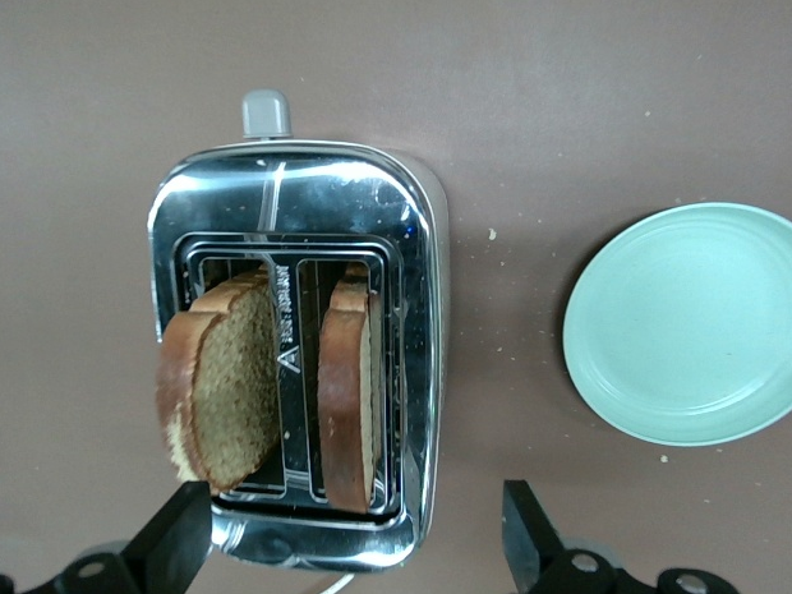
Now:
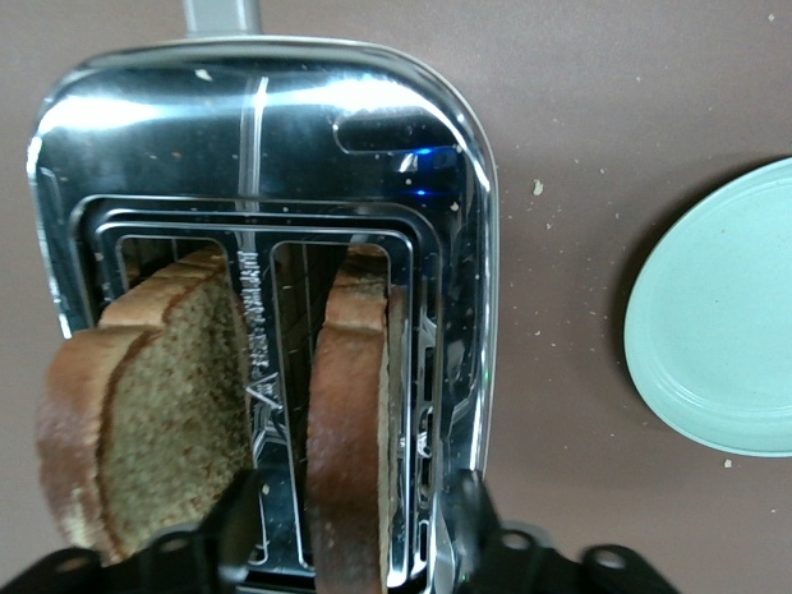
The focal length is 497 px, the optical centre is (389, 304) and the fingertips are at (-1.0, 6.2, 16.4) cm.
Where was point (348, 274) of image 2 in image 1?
[344, 282]
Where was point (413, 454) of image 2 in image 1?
[388, 408]
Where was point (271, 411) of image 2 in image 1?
[292, 384]
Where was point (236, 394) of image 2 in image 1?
[267, 373]
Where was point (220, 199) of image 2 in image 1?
[266, 234]
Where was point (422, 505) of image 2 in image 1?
[396, 445]
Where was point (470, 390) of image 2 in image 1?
[424, 353]
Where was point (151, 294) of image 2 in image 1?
[220, 293]
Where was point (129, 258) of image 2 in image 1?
[205, 273]
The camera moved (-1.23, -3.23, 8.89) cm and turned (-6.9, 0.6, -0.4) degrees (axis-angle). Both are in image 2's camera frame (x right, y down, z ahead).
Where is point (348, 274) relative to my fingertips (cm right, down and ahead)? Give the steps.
Match in image 1: (344, 282)
Lens distortion: small
With the camera's turn undone = (344, 282) rotated by (6.9, -0.6, 0.4) degrees = (339, 221)
Shift in y = 221 − 274 = -53 px
Pixels from centre = 221 − 304 = -83 px
Depth = (focal length × move down − pixels from centre × move ahead) ÷ shift = (497 × (-3.23) − (-83) × 8.89) ÷ (-53) = (-1605.31 − (-737.87)) ÷ (-53) = -867.44 ÷ (-53) = 16.4 cm
Right of the camera = (x − centre x) × depth ÷ focal length = (348 − 389) × 16.4 ÷ 497 = -1.4 cm
Down from the camera = (y − centre y) × depth ÷ focal length = (274 − 304) × 16.4 ÷ 497 = -1.0 cm
From the fingertips = (right, down, depth) − fingertips = (-1.4, -1.0, 16.4) − (-1.0, 6.2, 16.4) = (-0.4, -7.2, 0.0) cm
Would the fingertips close on that exact spot? no
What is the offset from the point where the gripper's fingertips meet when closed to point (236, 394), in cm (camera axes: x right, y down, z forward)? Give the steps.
Match in image 1: (267, 373)
Lens distortion: small
With the camera's turn undone = (267, 373) rotated by (6.9, -0.6, 0.4) degrees = (262, 312)
Shift in y = 312 − 394 = -82 px
Pixels from centre = 312 − 304 = 8 px
Depth = (focal length × move down − pixels from centre × move ahead) ÷ shift = (497 × (-3.23) − 8 × 8.89) ÷ (-82) = (-1605.31 − 71.12) ÷ (-82) = -1676.43 ÷ (-82) = 20.4 cm
Right of the camera = (x − centre x) × depth ÷ focal length = (236 − 389) × 20.4 ÷ 497 = -6.3 cm
Down from the camera = (y − centre y) × depth ÷ focal length = (394 − 304) × 20.4 ÷ 497 = 3.7 cm
From the fingertips = (right, down, depth) − fingertips = (-6.3, 3.7, 20.4) − (-1.0, 6.2, 16.4) = (-5.3, -2.5, 4.0) cm
Would the fingertips close on that exact spot? no
